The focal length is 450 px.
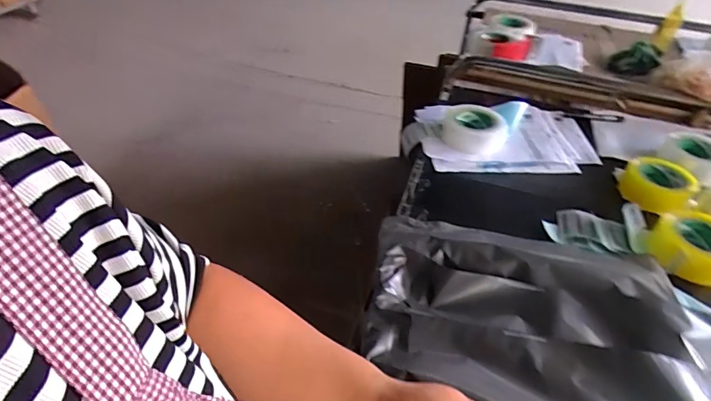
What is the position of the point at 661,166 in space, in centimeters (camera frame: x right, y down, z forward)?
(57.5, -6.4, 84.8)

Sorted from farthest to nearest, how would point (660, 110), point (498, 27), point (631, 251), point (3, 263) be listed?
point (498, 27) → point (660, 110) → point (631, 251) → point (3, 263)

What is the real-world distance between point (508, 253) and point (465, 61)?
2.134 ft

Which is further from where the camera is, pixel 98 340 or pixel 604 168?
pixel 604 168

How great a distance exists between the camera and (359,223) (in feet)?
6.50

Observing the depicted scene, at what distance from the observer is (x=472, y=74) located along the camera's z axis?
1.16 metres

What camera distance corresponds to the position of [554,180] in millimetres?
877

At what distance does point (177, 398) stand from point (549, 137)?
3.061ft

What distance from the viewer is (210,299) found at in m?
0.38

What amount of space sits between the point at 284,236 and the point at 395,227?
1.38m

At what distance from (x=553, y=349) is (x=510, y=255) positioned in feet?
0.51

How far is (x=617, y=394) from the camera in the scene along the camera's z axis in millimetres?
471

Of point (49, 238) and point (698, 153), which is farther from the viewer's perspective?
point (698, 153)

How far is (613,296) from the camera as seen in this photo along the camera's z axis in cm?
58.6

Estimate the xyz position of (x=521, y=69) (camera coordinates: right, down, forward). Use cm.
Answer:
(41.8, -32.8, 113.6)

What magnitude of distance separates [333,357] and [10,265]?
24.1cm

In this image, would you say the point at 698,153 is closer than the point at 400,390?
No

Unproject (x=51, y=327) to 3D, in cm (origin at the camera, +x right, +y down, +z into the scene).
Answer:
(-13.4, 5.6, 19.3)

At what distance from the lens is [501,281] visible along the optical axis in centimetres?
60.2

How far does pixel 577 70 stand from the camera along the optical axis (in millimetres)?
1158

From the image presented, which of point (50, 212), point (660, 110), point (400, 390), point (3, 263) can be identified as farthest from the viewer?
point (660, 110)

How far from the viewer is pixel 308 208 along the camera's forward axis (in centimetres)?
207.4

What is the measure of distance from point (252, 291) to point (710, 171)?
0.91 metres
